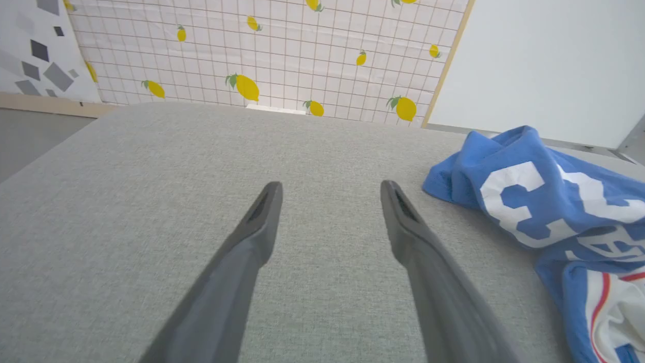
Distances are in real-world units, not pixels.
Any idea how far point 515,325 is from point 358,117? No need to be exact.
Roughly 827 millimetres.
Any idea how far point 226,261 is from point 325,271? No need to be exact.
Roughly 142 millimetres.
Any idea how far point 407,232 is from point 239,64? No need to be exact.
Roughly 896 millimetres.
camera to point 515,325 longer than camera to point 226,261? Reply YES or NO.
YES
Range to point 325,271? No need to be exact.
Point 325,271 sits about 200 millimetres away.
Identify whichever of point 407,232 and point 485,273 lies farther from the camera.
Point 485,273, it's more distant.
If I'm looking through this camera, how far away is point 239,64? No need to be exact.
Roughly 816 millimetres.
